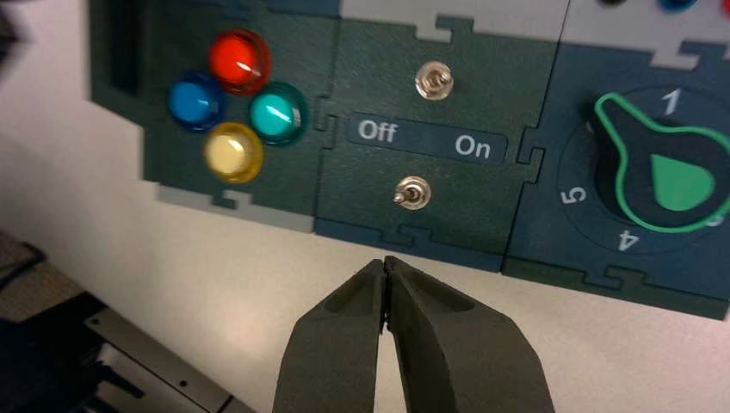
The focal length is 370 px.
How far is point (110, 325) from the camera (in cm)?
48.4
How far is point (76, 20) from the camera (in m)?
0.294
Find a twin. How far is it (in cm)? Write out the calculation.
Pixel: (433, 82)
Edge pixels: (415, 80), (454, 80)
Size in the image = 454 - 415 = 39 px
Physical size ≈ 1.8 cm
Distance = focal length · physical size / size in the image = 370 · 1.8 / 39 = 17.1 cm
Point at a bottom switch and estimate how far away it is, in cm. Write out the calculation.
Pixel: (412, 192)
Edge pixels: (397, 185), (429, 201)
Size in the image = √((429 - 397)² + (201 - 185)²) = 36 px
Physical size ≈ 1.8 cm
Distance = focal length · physical size / size in the image = 370 · 1.8 / 36 = 18.5 cm
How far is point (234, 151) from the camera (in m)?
0.191
